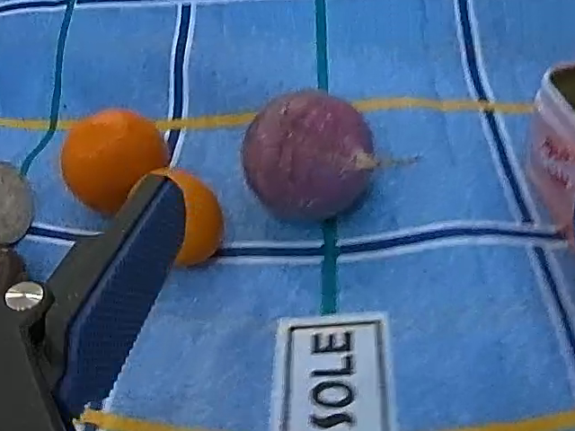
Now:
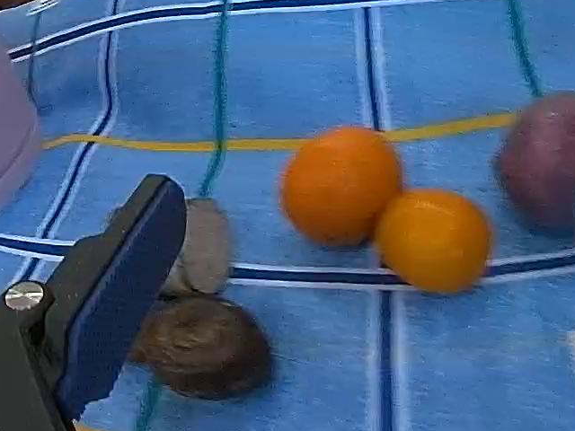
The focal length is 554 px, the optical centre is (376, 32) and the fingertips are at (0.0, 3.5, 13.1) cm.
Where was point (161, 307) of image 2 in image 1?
out of view
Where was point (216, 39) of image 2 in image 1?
[61, 30]
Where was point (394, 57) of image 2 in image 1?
[201, 51]
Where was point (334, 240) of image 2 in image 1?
[95, 207]
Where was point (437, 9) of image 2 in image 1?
[248, 7]
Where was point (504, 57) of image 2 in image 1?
[304, 55]
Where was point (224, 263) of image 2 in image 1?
[20, 220]
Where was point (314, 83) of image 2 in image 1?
[133, 72]
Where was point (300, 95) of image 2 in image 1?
[120, 82]
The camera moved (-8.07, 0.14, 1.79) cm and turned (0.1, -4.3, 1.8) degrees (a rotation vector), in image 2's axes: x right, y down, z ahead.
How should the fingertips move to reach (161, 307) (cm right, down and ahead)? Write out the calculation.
In image 1: out of view, so can't triangulate
Depth ≈ 15.7 cm
Right of the camera ≈ -7.1 cm
Down from the camera ≈ 9.1 cm
Offset = (right, down, depth) - fingertips = (-7.1, 9.1, 15.7) - (0.0, 3.5, 13.1) = (-7.1, 5.6, 2.6) cm
Is that point where the fingertips would close? no
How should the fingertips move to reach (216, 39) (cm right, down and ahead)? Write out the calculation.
In image 1: (61, 30)
Lens distortion: too large to triangulate
Depth ≈ 29.0 cm
Right of the camera ≈ -8.6 cm
Down from the camera ≈ 0.4 cm
Offset = (right, down, depth) - fingertips = (-8.6, 0.4, 29.0) - (0.0, 3.5, 13.1) = (-8.6, -3.1, 15.9) cm
Is that point where the fingertips would close? no
